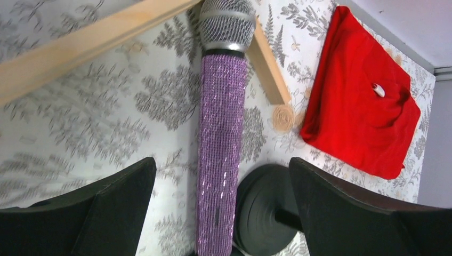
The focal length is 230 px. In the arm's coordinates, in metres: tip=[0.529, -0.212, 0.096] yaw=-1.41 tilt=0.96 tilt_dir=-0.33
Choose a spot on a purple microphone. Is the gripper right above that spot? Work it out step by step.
Purple microphone: pixel (228, 15)
Going straight down, the gripper lands at: (177, 145)
Offset right in the image ~ 0.025 m
Offset up in the image ~ 0.107 m
Image right, in the arm's axes = (cos(yaw), sin(yaw)) = (cos(-1.41), sin(-1.41)) = (0.160, -0.987)
Image up, in the arm's axes = (-sin(yaw), cos(yaw)) = (0.987, 0.160)
Move = offset right * image right + offset up * image up = 0.025 * (0.160, -0.987) + 0.107 * (0.987, 0.160) = (0.110, -0.008) m
New position = tip + move = (0.529, -0.212) + (0.110, -0.008) = (0.639, -0.220) m
Distance to move = sqrt(0.110**2 + (-0.008)**2) = 0.110 m
Lined up (within 0.02 m)? 0.110 >= 0.02, so no
